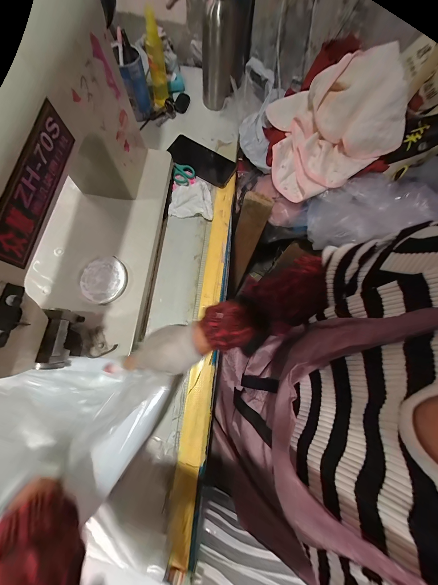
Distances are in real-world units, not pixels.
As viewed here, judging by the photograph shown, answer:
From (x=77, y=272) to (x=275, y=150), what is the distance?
55.5 centimetres

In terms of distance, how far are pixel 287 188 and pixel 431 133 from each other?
35.6cm

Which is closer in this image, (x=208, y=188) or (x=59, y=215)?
(x=59, y=215)

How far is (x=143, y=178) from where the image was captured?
43.3 cm

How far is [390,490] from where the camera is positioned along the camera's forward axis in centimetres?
14.8

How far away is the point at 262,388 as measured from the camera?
1.388ft

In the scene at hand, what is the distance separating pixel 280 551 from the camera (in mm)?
326

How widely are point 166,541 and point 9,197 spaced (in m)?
0.51

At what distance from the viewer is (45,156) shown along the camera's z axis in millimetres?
210

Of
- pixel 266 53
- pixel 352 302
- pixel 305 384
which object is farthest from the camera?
pixel 266 53

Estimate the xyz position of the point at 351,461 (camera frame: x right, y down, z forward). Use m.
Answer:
(0.116, 0.148, 0.179)

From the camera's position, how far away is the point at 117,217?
1.344ft

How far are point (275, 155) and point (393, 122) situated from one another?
0.882 ft

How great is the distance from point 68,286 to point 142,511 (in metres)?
0.41

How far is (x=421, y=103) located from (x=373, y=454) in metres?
0.79

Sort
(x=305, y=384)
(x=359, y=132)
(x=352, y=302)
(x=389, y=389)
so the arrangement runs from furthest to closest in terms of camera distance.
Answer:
(x=359, y=132) → (x=305, y=384) → (x=352, y=302) → (x=389, y=389)

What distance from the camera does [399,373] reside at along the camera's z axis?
0.584ft

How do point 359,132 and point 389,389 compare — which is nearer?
point 389,389

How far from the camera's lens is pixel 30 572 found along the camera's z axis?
160mm

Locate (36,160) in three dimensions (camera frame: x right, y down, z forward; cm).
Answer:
(-17.9, -12.9, 20.2)

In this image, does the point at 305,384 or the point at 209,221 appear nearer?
the point at 305,384

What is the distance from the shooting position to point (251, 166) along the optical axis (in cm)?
58.6

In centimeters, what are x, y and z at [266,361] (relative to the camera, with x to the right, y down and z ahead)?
(11.0, 15.9, 47.2)
